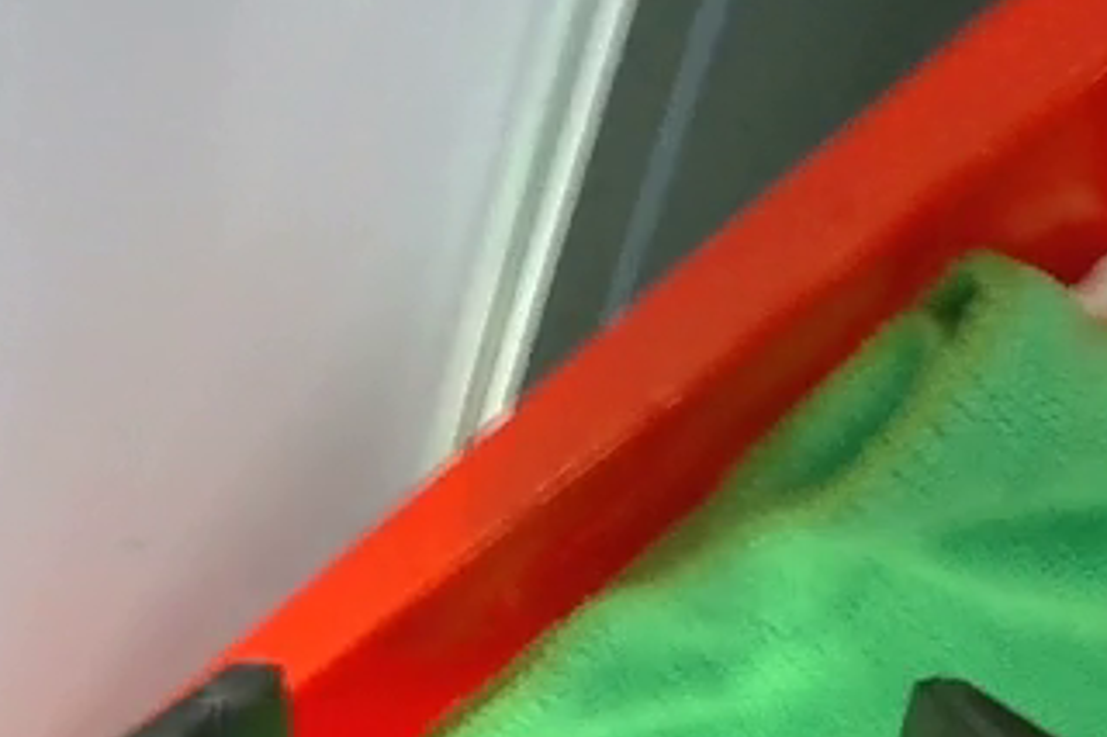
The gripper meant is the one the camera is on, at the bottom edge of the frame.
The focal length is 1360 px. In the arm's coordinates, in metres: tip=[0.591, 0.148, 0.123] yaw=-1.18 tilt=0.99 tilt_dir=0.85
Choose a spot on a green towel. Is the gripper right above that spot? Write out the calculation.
Green towel: pixel (1081, 634)
Where the gripper would land: (814, 659)
Gap right in the image ≈ 0.038 m
Gap up in the image ≈ 0.005 m
Image right, in the arm's axes = (cos(yaw), sin(yaw)) = (cos(-1.18), sin(-1.18)) = (0.381, -0.925)
Image up, in the arm's axes = (-sin(yaw), cos(yaw)) = (0.925, 0.381)
Move = gap right × image right + gap up × image up = 0.038 × (0.381, -0.925) + 0.005 × (0.925, 0.381) = (0.019, -0.033) m
New position = tip + move = (0.591, 0.148) + (0.019, -0.033) = (0.610, 0.115) m
Distance to move = √(0.019² + (-0.033)²) = 0.038 m
Lined up (within 0.02 m)? 0.038 ≥ 0.02, so no
